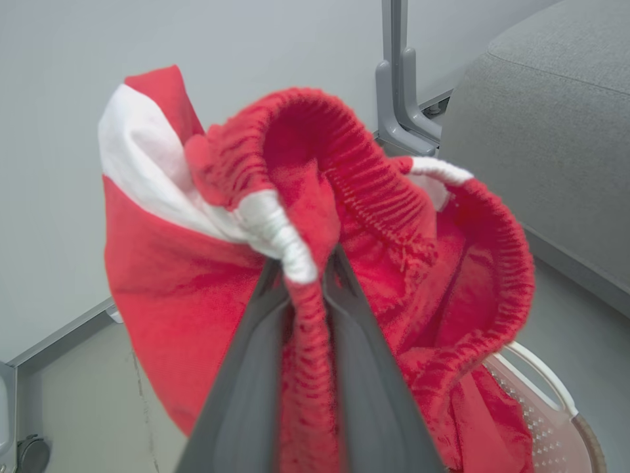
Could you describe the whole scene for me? A gripper with two dark fingers holds a bunched-up red and white piece of clothing with a gathered elastic edge. A pinkish basket with a white handle is partly visible at the lower right. Behind it are a grey floor, pale panels, grey metal legs and a grey upholstered piece.
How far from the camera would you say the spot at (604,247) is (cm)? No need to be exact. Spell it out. Thirty-nine centimetres.
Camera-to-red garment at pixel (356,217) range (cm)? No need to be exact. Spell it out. Ten centimetres.
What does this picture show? It shows a gripper holding a crumpled red and white garment above a grey floor, with a basket partly in view.
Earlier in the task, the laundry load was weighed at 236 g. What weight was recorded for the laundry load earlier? 236 g
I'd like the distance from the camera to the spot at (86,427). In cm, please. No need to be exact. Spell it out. Fifty-five centimetres.
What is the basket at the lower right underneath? The basket is under part of the red and white fabric.
